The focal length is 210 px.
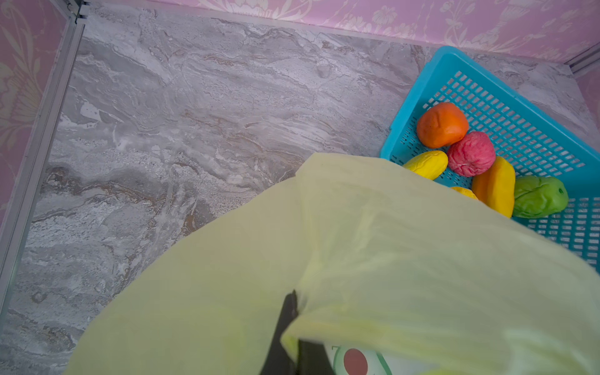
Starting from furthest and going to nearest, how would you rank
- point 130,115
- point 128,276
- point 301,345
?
point 130,115 > point 128,276 > point 301,345

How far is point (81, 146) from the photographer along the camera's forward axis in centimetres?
30.1

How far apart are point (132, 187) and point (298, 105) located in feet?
0.936

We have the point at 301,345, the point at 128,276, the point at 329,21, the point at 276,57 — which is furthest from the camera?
the point at 329,21

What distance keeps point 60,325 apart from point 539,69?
3.400ft

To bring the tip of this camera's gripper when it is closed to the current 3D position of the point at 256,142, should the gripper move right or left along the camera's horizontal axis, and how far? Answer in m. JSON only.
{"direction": "left", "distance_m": 0.068}

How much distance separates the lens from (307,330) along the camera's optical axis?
0.071 metres

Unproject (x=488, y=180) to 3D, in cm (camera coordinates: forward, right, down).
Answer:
(36.8, 33.4, -0.6)

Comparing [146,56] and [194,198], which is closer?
[194,198]

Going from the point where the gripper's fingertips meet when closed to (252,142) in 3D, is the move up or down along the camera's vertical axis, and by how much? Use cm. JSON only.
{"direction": "up", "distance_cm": 11.4}

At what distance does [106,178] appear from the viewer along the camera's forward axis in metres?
0.296

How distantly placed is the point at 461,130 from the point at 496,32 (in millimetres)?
351

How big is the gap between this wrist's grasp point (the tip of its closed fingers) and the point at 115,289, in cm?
29.5

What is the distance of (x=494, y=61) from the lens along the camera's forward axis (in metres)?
0.514

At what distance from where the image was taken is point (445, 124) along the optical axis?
0.353 m

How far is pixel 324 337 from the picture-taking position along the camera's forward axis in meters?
0.071

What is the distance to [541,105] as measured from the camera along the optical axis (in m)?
0.502

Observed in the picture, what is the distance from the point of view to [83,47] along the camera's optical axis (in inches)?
13.42

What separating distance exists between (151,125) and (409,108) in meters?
0.385

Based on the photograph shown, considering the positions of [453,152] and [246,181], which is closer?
[246,181]

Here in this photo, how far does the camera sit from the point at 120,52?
0.350 m

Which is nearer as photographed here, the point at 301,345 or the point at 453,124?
the point at 301,345

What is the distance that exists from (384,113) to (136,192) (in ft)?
1.435

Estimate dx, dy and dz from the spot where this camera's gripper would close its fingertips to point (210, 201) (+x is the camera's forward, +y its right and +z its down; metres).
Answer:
(0.218, -0.129, -0.027)

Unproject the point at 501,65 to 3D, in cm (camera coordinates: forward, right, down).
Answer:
(51.6, 50.0, -27.1)

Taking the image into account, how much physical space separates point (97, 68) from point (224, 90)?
0.197 metres

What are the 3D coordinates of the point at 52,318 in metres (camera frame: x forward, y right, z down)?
(0.246, -0.288, 0.148)
